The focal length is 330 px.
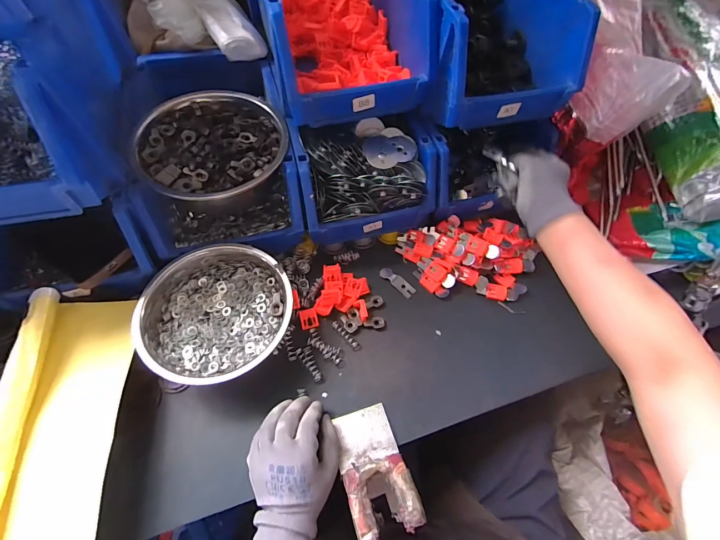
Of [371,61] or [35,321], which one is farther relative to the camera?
[371,61]

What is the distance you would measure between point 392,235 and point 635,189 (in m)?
0.461

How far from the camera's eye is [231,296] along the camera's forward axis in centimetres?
45.4

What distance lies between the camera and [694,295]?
40.6 cm

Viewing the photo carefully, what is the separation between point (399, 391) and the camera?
45.9cm

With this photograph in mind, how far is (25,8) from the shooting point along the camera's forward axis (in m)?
0.291

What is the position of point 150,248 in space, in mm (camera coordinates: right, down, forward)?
(-272, -29, 430)

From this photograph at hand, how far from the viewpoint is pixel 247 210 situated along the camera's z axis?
1.786 feet

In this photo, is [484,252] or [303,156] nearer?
[303,156]

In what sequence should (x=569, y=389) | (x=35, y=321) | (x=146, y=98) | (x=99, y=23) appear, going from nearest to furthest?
(x=35, y=321) → (x=99, y=23) → (x=146, y=98) → (x=569, y=389)

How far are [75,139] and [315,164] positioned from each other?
0.266 metres

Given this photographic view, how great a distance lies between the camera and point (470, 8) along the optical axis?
55.6cm

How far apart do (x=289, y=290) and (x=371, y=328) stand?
0.451ft

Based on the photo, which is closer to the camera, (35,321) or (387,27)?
(35,321)

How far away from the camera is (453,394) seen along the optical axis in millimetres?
467

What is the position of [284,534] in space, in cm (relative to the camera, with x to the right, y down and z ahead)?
(-8.1, 28.3, 35.4)

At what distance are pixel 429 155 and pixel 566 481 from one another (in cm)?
65.9

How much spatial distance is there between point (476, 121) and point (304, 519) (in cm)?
54.4

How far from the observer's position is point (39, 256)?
1.546ft

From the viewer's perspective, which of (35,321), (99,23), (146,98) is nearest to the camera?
(35,321)

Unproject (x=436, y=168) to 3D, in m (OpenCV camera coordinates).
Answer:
(0.114, -0.151, 0.490)

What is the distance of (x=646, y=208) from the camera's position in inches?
22.98

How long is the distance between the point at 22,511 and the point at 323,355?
34.4cm
